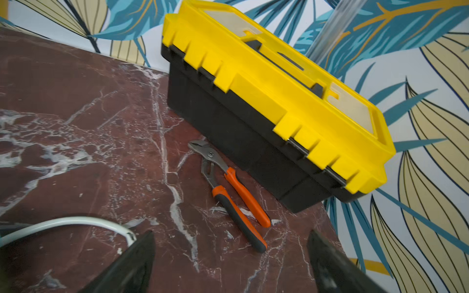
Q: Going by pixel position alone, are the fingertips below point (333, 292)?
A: No.
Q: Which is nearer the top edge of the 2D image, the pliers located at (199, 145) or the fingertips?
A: The pliers located at (199, 145) is closer to the top edge than the fingertips.
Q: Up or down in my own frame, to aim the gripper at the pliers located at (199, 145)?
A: Move down.
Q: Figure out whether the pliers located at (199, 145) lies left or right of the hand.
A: Looks like left.
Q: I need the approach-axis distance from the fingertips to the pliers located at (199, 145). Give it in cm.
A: 21.0 cm along the approach axis.
